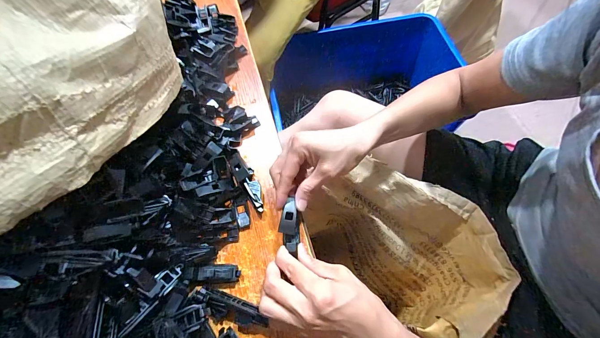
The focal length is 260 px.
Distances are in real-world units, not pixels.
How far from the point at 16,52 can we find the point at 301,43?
809 millimetres

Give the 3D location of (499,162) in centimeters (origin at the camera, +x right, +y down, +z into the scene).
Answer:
(32.4, -1.0, 42.9)

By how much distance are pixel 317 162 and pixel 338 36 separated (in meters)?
0.765

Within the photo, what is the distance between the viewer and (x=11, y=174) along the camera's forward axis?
16.6 centimetres

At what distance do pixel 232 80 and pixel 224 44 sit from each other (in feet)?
0.195

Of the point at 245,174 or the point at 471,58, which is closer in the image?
the point at 245,174

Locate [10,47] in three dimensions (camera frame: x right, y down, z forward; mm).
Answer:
(-180, -75, 164)

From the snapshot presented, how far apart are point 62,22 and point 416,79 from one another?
1.091 meters

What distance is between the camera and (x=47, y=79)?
171 mm

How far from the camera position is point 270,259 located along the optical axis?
294mm

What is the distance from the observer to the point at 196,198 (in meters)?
0.300

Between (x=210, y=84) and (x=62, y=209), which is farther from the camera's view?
(x=210, y=84)

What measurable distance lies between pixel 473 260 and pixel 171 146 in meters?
0.460

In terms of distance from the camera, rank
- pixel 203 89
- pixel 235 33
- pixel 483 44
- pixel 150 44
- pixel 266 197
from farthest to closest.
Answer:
pixel 483 44
pixel 235 33
pixel 203 89
pixel 266 197
pixel 150 44

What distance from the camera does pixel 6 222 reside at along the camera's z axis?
0.168 m

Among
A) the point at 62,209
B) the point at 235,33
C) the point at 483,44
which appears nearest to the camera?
the point at 62,209

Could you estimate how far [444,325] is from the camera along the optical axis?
1.104 ft

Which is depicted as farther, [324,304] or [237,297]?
[237,297]

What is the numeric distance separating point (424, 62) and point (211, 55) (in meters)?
0.892

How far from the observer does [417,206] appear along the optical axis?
15.76 inches

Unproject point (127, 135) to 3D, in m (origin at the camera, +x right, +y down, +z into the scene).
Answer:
(-0.149, -0.029, 0.228)

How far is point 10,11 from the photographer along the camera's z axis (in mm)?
177

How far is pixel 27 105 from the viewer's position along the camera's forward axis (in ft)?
0.541
